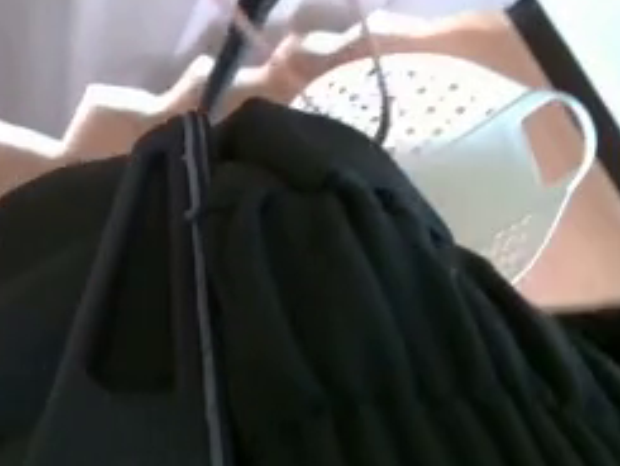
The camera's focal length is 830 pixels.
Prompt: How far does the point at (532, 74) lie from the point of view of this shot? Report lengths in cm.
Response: Roughly 179.2 cm

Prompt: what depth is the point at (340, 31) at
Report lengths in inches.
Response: Roughly 61.7 in

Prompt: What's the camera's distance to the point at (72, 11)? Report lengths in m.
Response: Roughly 1.040 m

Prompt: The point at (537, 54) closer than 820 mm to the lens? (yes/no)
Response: No

